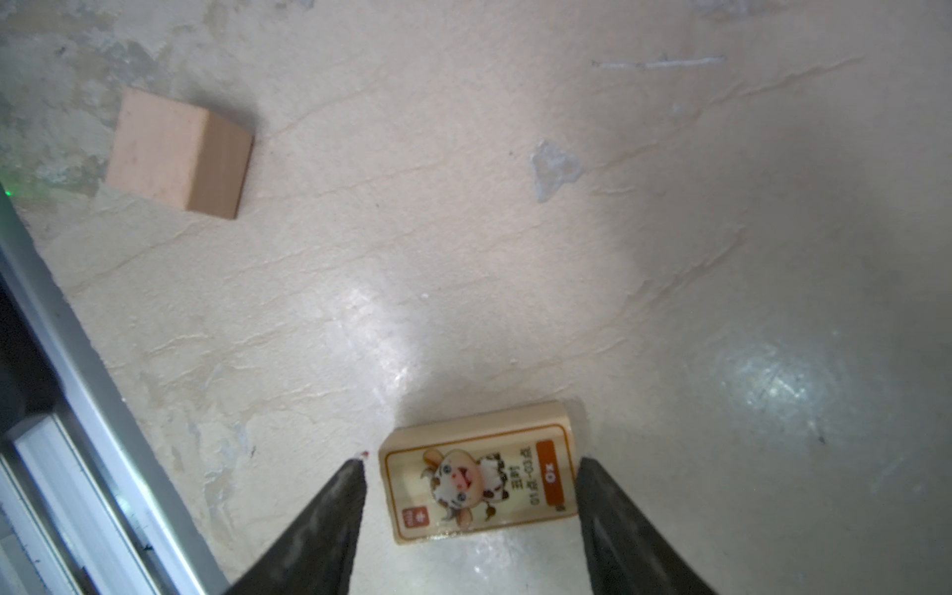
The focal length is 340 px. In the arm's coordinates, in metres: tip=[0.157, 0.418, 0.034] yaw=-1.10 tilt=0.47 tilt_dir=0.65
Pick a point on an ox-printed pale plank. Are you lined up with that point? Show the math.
Ox-printed pale plank: at (479, 481)
Where the gripper would land: (468, 471)
Gap right in the image ≈ 0.003 m
Gap up in the image ≈ -0.003 m
Image right, in the arm's axes = (cos(yaw), sin(yaw)) = (cos(-1.10), sin(-1.10)) = (0.454, -0.891)
Image up, in the arm's axes = (-sin(yaw), cos(yaw)) = (0.891, 0.454)
Move = gap right × image right + gap up × image up = 0.003 × (0.454, -0.891) + (-0.003) × (0.891, 0.454) = (-0.001, -0.004) m
New position = tip + move = (0.157, 0.418) + (-0.001, -0.004) = (0.156, 0.414) m
Length of the move = √((-0.001)² + (-0.004)²) = 0.004 m
Lined up (within 0.02 m)? 0.004 < 0.02, so yes
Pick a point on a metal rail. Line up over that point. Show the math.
Metal rail: at (103, 412)
Where the gripper would land: (468, 471)
Gap right in the image ≈ -0.143 m
Gap up in the image ≈ 0.008 m
Image right, in the arm's axes = (cos(yaw), sin(yaw)) = (cos(-1.10), sin(-1.10)) = (0.454, -0.891)
Image up, in the arm's axes = (-sin(yaw), cos(yaw)) = (0.891, 0.454)
Move = gap right × image right + gap up × image up = -0.143 × (0.454, -0.891) + 0.008 × (0.891, 0.454) = (-0.058, 0.131) m
New position = tip + move = (0.157, 0.418) + (-0.058, 0.131) = (0.099, 0.549) m
Length of the move = √((-0.058)² + 0.131²) = 0.143 m
Lined up before moving (within 0.02 m)? 0.143 ≥ 0.02, so no
